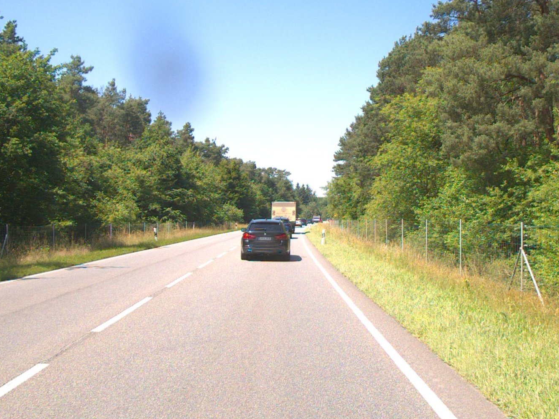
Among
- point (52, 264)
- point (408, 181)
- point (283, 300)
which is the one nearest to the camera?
point (283, 300)

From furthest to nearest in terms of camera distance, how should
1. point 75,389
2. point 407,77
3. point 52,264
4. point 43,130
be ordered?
point 407,77
point 43,130
point 52,264
point 75,389

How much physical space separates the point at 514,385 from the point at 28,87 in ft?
99.1

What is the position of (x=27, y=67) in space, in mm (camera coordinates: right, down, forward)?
(-11510, -6196, 31470)

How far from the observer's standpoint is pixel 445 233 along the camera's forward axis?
1214 inches

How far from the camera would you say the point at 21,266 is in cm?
2079

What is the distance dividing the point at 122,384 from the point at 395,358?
2983 millimetres

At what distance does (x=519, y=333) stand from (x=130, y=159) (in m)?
73.3

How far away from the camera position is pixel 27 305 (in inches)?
465

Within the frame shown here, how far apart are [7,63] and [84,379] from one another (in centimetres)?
2773

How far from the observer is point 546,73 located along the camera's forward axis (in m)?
27.2

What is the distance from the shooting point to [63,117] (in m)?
34.0

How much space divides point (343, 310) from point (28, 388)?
20.8ft

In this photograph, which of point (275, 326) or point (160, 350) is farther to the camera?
point (275, 326)

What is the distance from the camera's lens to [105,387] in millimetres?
6234

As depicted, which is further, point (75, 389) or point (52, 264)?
point (52, 264)

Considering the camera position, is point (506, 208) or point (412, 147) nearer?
point (506, 208)

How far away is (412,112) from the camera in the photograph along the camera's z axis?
4091 centimetres

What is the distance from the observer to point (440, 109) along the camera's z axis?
3185 cm

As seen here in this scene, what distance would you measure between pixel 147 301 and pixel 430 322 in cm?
552

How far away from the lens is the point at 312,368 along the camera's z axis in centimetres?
699

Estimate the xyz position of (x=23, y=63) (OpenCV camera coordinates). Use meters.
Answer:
(-12.44, -6.78, 33.43)

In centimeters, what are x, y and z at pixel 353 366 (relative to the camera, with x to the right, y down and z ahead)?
(77, 155, 704)
